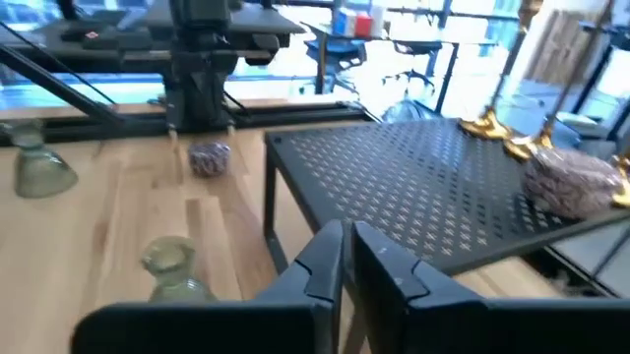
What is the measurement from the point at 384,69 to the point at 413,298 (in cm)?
407.0

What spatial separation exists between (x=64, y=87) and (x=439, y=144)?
0.568 m

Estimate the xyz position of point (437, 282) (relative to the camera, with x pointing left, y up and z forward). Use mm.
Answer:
(-23, -21, 63)

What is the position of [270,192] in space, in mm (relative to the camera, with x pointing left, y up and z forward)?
(59, -17, 370)

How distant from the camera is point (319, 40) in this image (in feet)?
8.185

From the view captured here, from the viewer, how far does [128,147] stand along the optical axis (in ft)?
1.788

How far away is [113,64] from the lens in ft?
2.642

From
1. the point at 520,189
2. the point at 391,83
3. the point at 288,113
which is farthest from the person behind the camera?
the point at 391,83

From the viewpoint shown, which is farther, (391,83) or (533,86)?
(533,86)

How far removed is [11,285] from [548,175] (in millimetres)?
486

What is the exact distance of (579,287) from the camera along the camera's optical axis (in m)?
0.361

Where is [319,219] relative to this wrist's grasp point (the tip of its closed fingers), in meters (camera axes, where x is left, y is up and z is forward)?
(0.012, -0.011, 0.111)

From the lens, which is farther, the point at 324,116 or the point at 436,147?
the point at 324,116

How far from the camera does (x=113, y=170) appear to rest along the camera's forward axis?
482mm

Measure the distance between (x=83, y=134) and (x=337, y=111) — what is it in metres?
0.499

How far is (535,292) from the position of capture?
0.356 meters

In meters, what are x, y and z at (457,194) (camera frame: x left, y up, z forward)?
(-0.112, -0.014, 0.262)

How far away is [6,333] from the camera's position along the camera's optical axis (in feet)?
0.874

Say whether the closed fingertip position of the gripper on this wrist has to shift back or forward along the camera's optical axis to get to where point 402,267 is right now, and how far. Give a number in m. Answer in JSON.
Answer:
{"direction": "back", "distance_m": 0.039}

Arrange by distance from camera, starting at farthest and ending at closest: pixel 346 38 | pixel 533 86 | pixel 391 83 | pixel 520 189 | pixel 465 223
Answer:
1. pixel 533 86
2. pixel 391 83
3. pixel 346 38
4. pixel 520 189
5. pixel 465 223

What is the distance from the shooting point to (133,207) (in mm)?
416

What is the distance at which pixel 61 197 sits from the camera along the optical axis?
0.419 metres

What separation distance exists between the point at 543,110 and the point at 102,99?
170.32 inches

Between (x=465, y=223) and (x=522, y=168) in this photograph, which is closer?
(x=465, y=223)

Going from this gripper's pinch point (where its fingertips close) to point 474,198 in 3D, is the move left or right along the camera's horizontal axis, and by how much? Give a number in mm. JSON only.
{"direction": "right", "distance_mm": 115}

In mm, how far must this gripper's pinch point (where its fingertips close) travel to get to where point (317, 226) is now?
113

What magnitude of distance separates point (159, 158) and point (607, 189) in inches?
21.98
